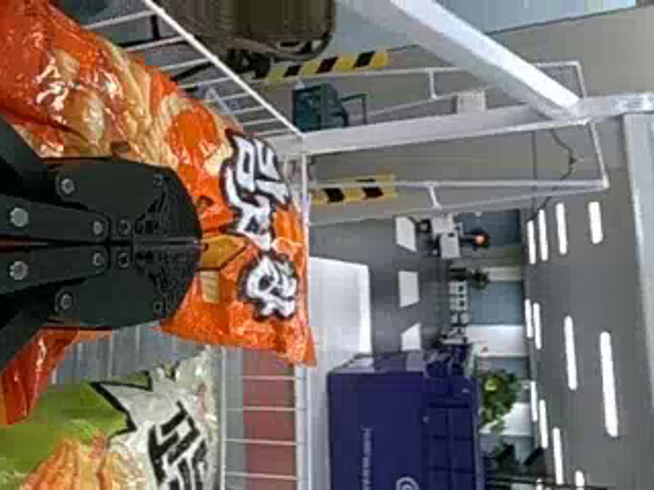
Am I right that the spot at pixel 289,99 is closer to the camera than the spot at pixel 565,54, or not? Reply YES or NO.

NO.

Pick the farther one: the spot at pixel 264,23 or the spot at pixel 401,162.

The spot at pixel 401,162.

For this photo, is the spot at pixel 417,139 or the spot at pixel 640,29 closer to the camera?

The spot at pixel 417,139.

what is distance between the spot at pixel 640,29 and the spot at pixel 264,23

Roughly 1.53m.

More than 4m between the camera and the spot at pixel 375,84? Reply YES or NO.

NO.

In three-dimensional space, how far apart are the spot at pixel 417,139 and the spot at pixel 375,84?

Roughly 1.91m.

